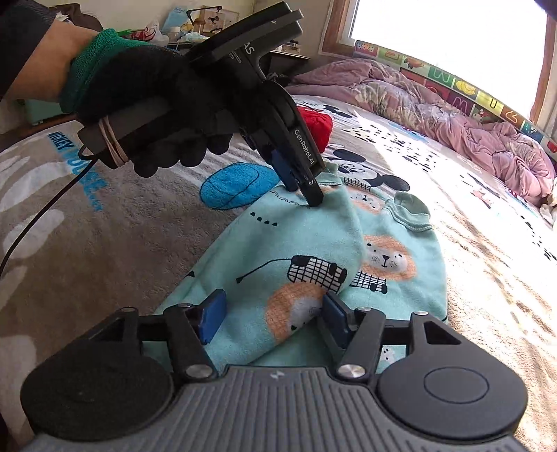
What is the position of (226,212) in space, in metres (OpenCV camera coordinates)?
(-0.048, -0.023, 0.255)

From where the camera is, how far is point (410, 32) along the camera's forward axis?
112.4 centimetres

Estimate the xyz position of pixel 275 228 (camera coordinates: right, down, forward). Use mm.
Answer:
(1, -5, 207)

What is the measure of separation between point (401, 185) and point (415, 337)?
0.412m

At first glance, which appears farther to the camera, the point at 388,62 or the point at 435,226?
the point at 388,62

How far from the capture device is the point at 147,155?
163mm

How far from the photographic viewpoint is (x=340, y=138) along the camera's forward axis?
57.3 centimetres

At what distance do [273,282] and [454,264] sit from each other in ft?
0.845

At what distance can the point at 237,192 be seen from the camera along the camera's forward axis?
0.285 metres

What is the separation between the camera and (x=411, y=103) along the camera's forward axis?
1.111 metres

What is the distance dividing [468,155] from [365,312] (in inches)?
52.52

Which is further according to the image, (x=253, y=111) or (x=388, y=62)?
(x=388, y=62)

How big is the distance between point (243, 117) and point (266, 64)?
2050 millimetres

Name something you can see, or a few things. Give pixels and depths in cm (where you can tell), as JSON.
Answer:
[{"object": "teal lion-print garment", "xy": [306, 250]}, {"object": "blanket", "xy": [104, 223], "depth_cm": 20.7}, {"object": "pink quilt", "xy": [453, 115], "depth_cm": 105.5}]

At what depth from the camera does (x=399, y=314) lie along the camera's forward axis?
0.161 m

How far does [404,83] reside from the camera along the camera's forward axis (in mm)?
1176

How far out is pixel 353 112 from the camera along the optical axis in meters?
0.955

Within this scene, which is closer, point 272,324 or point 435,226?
point 272,324
